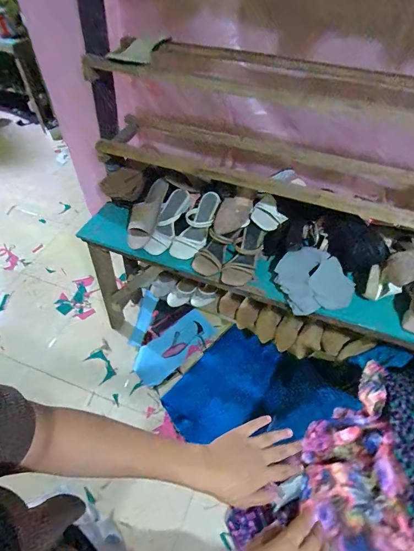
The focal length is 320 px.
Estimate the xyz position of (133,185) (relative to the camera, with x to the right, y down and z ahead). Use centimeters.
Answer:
(-25.0, -30.8, 110.3)

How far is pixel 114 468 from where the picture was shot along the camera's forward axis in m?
0.368

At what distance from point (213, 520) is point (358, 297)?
2.705 ft

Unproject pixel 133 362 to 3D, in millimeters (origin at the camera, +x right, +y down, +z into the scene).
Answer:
(-307, 364, 1356)

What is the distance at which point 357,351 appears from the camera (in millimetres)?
1106

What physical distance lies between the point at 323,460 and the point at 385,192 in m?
0.794

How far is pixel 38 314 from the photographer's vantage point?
1.527 m

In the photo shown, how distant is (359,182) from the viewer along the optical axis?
1039 millimetres

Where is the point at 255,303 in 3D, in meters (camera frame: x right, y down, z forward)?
(0.185, 0.109, 1.245)

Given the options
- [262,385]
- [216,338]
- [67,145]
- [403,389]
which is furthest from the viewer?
[67,145]

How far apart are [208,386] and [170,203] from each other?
73.3 cm

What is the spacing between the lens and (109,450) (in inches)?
14.63

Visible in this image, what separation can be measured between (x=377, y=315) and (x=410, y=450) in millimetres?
340

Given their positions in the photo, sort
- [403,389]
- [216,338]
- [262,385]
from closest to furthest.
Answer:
[403,389] → [262,385] → [216,338]

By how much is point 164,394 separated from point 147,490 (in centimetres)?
31.9

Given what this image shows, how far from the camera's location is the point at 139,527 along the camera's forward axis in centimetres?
101.3

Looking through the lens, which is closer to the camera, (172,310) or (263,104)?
(263,104)

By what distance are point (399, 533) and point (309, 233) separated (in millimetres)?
659

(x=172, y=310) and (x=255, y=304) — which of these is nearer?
(x=255, y=304)

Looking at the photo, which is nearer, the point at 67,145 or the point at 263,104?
the point at 263,104

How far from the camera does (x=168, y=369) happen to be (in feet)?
4.420

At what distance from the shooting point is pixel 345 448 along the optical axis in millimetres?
661

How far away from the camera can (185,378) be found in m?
1.331
